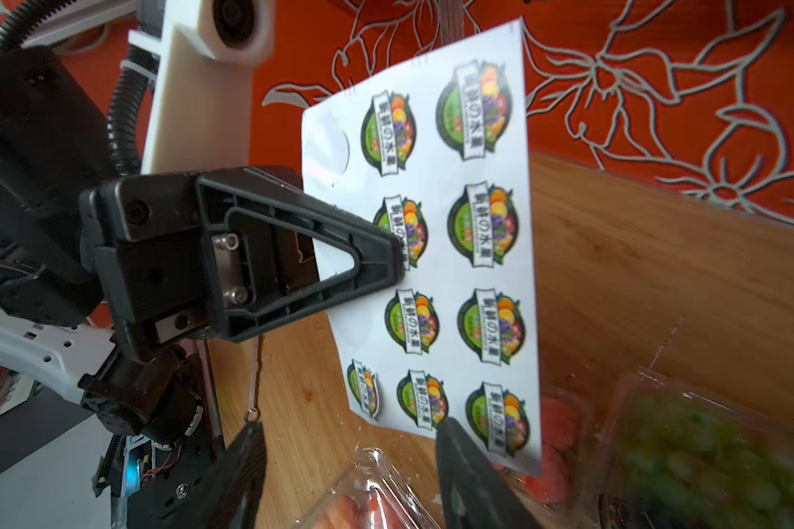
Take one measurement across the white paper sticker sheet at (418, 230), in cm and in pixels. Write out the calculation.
True size ≈ 13.4 cm
Edges: (409, 60), (429, 436)
Size in pixels = sqrt((429 - 409)^2 + (436 - 60)^2) = 377 px
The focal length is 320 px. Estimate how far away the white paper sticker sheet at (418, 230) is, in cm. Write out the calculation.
Distance = focal length * true size / size in pixels = 320 * 13.4 / 377 = 11.4 cm
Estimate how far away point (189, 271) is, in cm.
14.2
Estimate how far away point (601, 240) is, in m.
0.451
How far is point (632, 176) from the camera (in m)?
0.537
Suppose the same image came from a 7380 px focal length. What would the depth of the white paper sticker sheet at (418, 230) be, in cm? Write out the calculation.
Distance = focal length * true size / size in pixels = 7380 * 13.4 / 377 = 262.3 cm
